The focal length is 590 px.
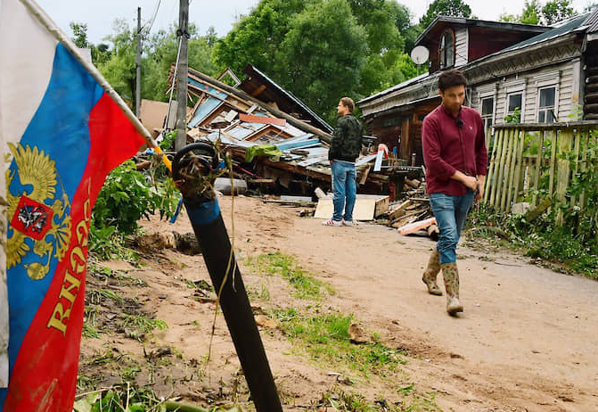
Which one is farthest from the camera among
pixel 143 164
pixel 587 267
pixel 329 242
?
pixel 143 164

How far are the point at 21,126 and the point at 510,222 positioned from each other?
29.1 ft

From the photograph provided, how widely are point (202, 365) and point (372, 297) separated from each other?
269 centimetres

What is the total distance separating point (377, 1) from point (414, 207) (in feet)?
156

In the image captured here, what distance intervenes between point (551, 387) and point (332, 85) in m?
40.1

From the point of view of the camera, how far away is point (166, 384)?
8.86 feet

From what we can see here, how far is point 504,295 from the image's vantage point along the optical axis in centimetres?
586

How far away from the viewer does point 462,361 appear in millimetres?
3811

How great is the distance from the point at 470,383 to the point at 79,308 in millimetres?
2518

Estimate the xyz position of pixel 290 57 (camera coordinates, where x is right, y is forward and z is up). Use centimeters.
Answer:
(-65, 4224, 1064)

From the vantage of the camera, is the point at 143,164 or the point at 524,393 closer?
the point at 524,393

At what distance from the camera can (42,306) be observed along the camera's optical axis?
5.03 feet

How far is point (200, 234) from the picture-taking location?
1.69 m

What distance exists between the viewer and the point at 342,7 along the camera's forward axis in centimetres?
4288

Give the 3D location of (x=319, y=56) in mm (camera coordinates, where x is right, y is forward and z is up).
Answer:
(1457, 42137, 10662)

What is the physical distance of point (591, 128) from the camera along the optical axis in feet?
26.2

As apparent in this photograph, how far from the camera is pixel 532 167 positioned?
9.27 m

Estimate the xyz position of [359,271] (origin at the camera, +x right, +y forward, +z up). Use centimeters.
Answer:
(69, 667, -74)

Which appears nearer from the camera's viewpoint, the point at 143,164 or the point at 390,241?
the point at 390,241

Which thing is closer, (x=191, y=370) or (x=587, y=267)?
(x=191, y=370)

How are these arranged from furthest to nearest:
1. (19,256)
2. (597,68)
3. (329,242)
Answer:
(597,68) > (329,242) > (19,256)

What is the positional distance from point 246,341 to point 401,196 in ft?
49.5

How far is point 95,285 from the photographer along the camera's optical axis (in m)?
4.12
